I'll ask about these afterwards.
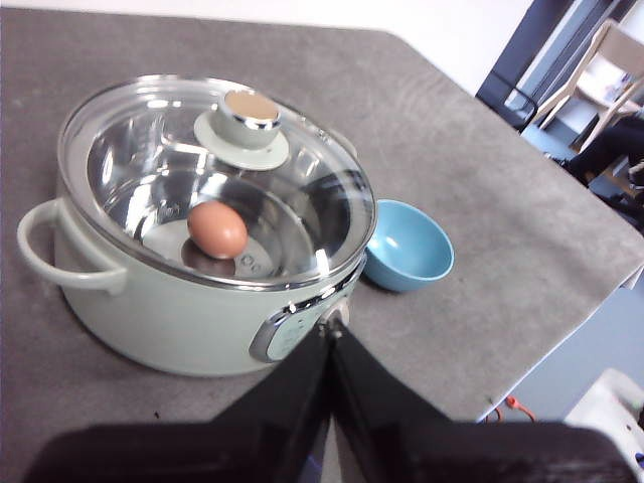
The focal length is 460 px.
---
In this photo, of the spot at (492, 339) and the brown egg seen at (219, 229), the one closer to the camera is the brown egg seen at (219, 229).
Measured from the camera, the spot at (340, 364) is 10.1 cm away.
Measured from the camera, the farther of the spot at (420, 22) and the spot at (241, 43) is the spot at (420, 22).
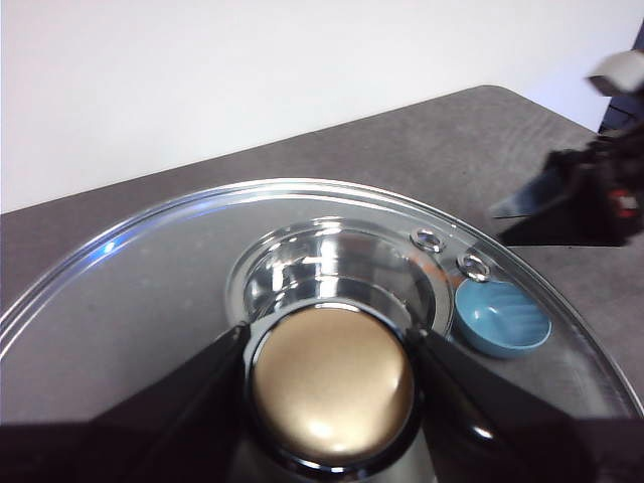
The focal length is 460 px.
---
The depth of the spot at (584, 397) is 16.1 cm.
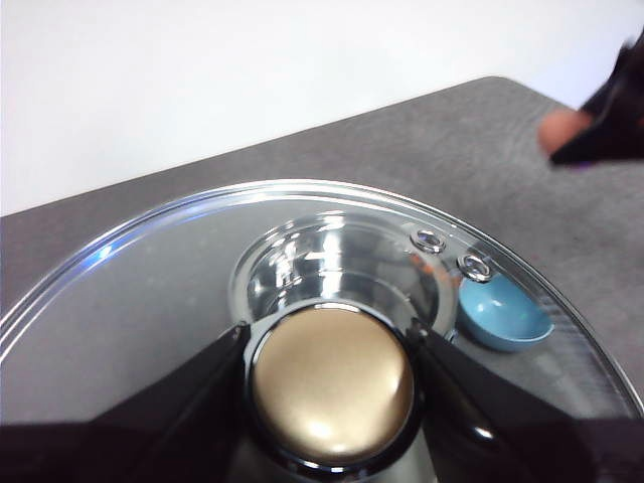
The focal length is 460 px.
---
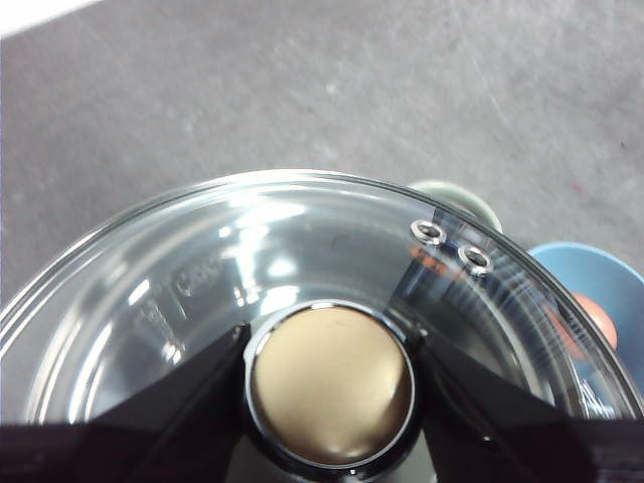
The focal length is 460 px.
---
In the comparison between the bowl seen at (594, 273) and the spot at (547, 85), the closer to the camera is the bowl seen at (594, 273).
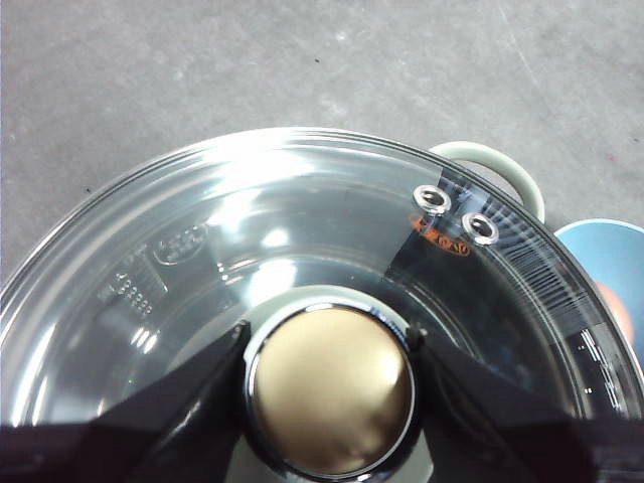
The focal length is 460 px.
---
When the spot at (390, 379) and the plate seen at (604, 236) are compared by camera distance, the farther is the plate seen at (604, 236).
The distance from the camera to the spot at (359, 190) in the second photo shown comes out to 22.1 cm.
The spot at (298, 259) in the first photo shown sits 44.1 cm from the camera.
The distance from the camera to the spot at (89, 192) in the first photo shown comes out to 29.9 cm.
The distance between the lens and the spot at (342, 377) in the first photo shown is 9.6 cm.
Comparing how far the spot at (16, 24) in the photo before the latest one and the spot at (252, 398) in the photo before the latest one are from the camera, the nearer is the spot at (252, 398) in the photo before the latest one.
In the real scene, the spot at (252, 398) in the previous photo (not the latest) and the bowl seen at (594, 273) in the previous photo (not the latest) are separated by 32.6 cm, point to point.
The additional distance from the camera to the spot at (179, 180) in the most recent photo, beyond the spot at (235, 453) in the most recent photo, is 9.2 cm.
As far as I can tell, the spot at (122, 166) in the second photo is 84.1 cm from the camera.
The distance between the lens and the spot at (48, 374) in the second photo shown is 17.7 cm.
